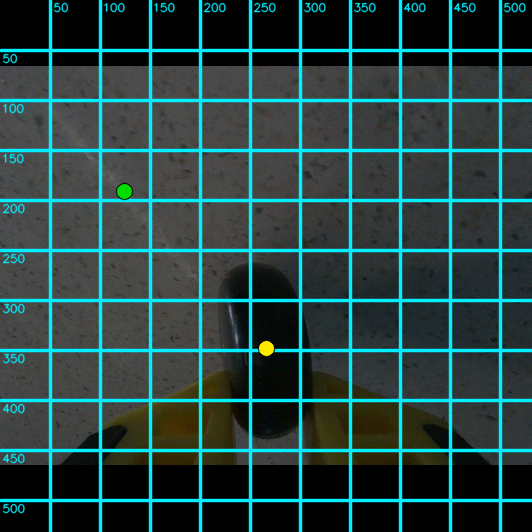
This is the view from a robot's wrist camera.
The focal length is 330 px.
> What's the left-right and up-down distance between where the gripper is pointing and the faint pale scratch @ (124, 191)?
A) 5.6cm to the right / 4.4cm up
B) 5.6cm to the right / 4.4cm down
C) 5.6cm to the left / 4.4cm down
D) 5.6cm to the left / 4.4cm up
D
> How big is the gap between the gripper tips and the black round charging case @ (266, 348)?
2.3cm
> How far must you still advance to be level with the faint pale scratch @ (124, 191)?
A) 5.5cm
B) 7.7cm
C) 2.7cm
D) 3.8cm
A
